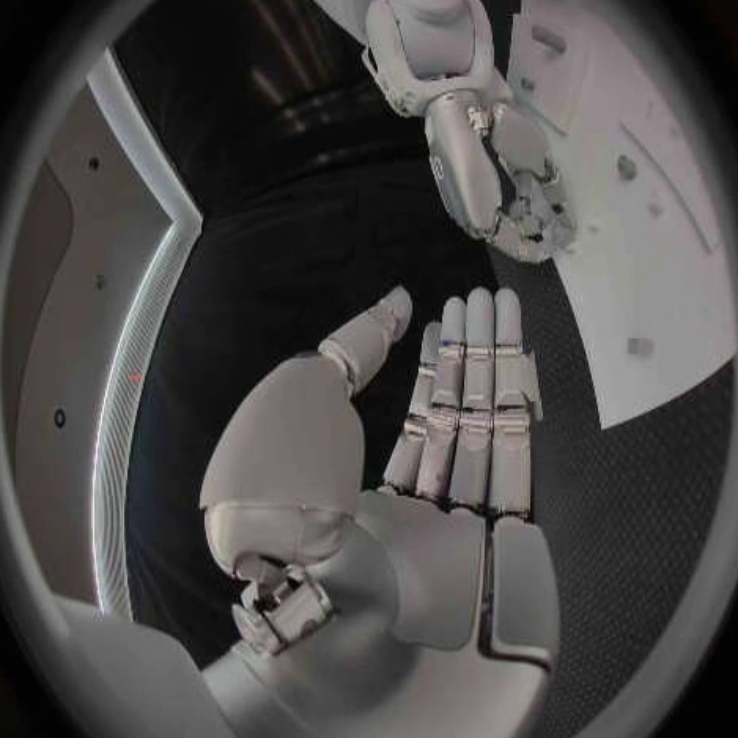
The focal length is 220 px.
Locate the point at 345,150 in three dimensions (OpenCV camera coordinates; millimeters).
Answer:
(-138, -1003, 984)

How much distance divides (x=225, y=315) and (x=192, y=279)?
1.746ft

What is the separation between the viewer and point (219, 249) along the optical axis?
1060mm

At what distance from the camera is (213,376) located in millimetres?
773

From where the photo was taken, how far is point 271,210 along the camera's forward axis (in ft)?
3.504

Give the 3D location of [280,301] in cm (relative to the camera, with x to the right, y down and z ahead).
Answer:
(-36.2, -22.3, 82.3)

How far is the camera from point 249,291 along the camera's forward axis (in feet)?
2.890

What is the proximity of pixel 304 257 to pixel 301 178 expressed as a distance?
2.001 feet

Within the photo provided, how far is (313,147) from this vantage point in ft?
3.097

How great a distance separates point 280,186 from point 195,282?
0.716 metres

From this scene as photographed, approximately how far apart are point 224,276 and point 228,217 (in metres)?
0.514

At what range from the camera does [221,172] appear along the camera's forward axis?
36.19 inches

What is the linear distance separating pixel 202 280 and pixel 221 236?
0.290 metres

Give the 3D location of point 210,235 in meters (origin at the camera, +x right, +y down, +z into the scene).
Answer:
(-1.112, -0.749, 1.148)

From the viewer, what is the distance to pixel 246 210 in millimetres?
1134

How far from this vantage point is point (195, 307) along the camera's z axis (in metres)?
0.944

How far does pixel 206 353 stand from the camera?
82.3 cm

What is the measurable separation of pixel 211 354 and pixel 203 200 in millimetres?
995
